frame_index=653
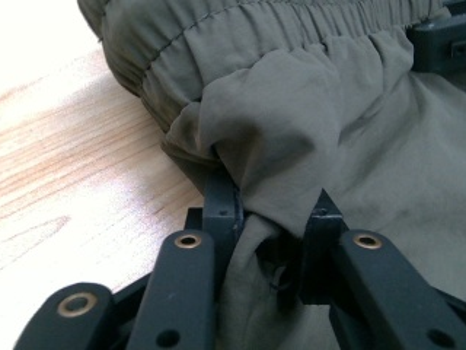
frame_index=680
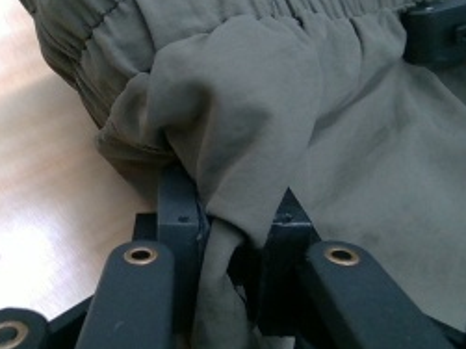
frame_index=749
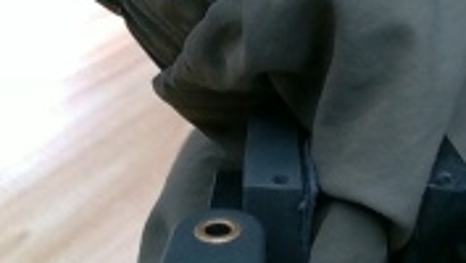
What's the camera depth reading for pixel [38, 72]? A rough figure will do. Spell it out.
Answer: thirty-three centimetres
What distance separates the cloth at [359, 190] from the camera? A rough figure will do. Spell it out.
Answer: eight centimetres
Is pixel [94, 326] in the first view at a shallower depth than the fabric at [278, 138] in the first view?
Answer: yes
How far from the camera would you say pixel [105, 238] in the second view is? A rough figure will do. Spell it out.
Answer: thirteen centimetres
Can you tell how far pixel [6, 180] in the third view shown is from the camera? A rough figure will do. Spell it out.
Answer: twenty-eight centimetres
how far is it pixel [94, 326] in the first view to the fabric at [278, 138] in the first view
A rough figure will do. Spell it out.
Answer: five centimetres
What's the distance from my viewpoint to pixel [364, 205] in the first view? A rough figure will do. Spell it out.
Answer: eleven centimetres
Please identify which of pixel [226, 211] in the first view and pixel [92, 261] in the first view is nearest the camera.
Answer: pixel [226, 211] in the first view
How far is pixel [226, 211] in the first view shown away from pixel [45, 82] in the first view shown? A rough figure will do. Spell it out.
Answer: nine centimetres
